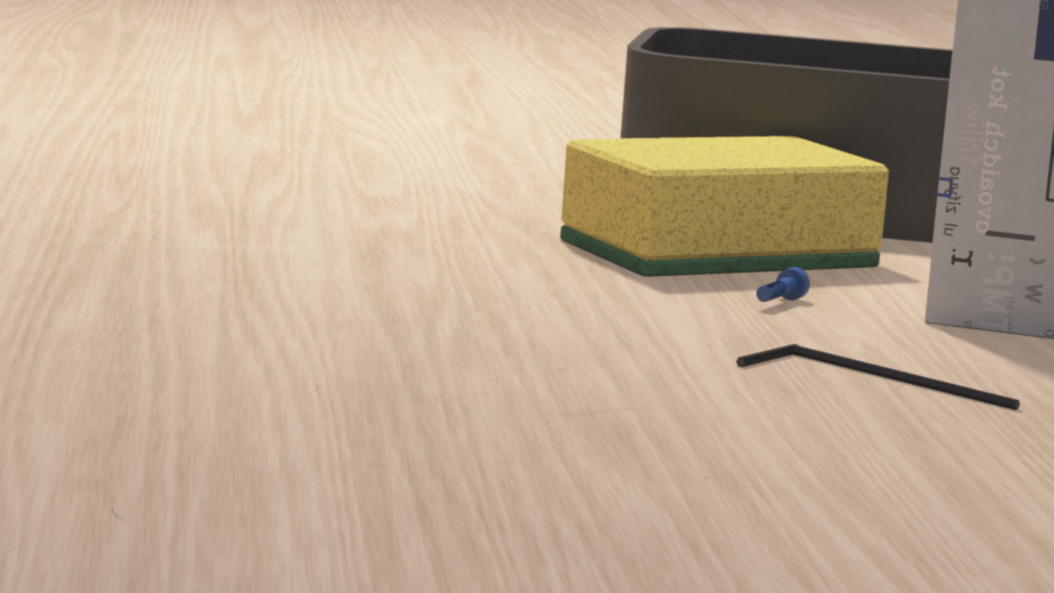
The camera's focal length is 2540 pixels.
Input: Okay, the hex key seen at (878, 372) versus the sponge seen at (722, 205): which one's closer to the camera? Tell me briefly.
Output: The hex key sits closer.
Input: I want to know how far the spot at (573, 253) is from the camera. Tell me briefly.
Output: Estimated at 959 mm.
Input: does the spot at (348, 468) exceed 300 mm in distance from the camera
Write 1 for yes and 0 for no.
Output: 1
